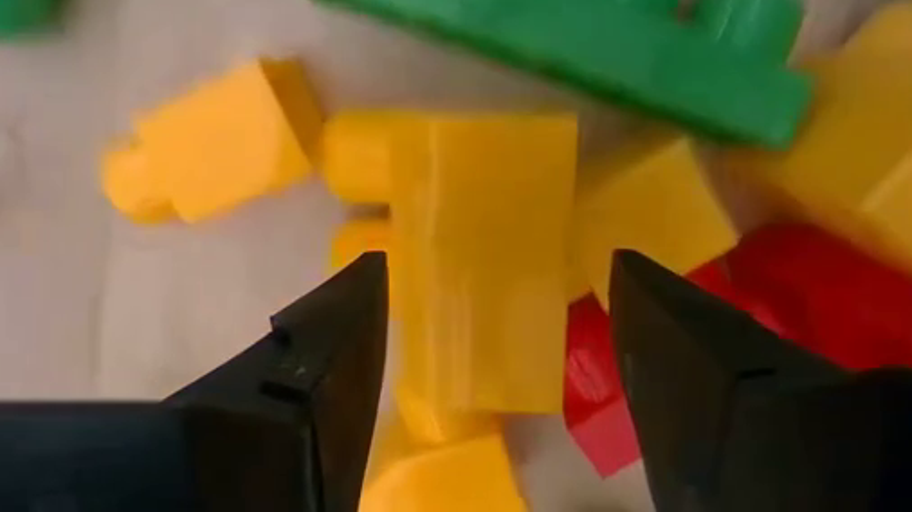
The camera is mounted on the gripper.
Looking at a see-through print of this image from behind, is the yellow block @ (x=220, y=148) to the left or right of the glossy yellow-orange plastic brick @ (x=483, y=166)?
right

Suppose a sheet of paper hides the photo's left half. Would most of the yellow block @ (x=220, y=148) be hidden?
yes

